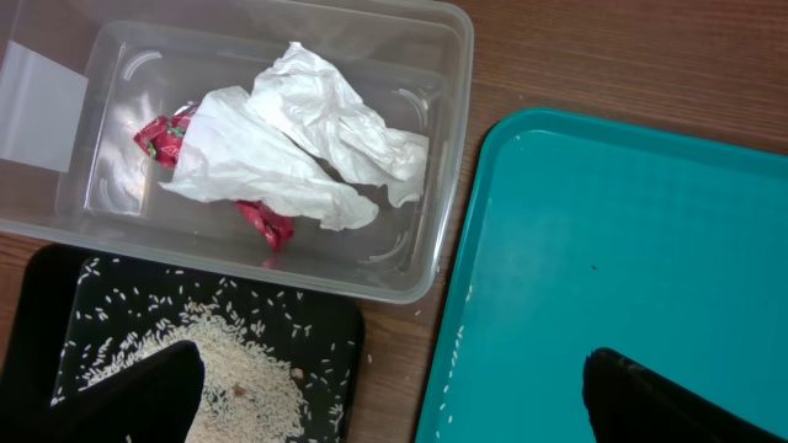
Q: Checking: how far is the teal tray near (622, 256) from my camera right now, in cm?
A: 32.5 centimeters
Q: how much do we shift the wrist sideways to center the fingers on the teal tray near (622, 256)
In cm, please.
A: right by 18.6 centimeters
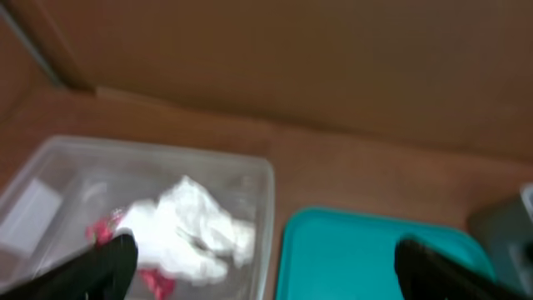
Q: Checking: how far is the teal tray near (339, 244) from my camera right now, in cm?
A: 40.7 centimeters
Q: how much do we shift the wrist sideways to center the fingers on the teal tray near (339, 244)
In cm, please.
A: right by 10.9 centimeters
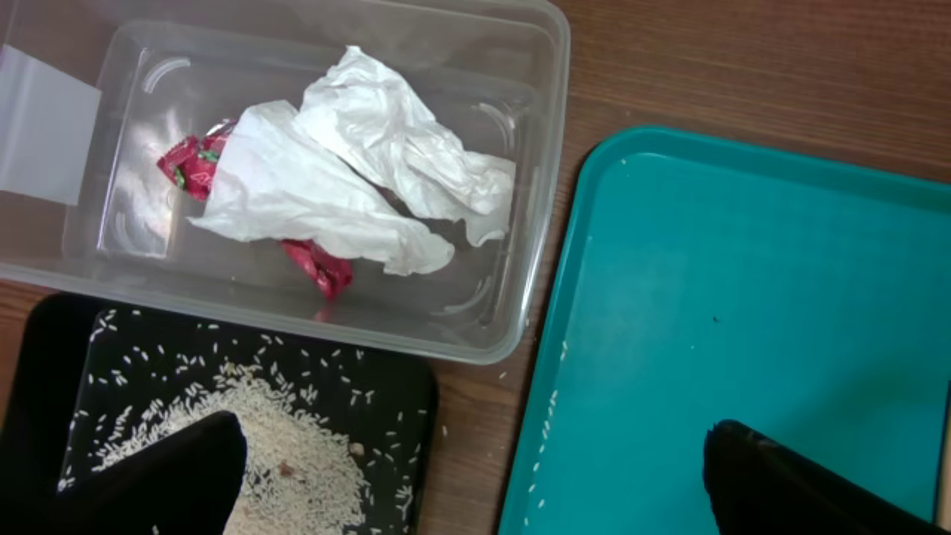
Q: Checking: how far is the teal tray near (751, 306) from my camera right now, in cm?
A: 32.4 centimeters
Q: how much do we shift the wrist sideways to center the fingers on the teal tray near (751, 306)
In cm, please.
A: right by 18.5 centimeters
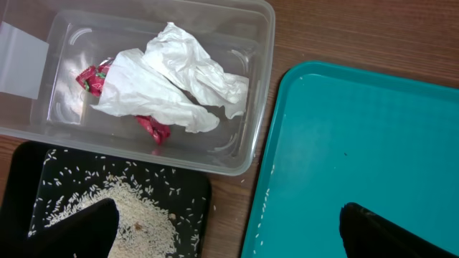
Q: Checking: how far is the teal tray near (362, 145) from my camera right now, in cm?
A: 32.4 centimeters
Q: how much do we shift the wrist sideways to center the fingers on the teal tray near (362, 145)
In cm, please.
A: right by 18.5 centimeters
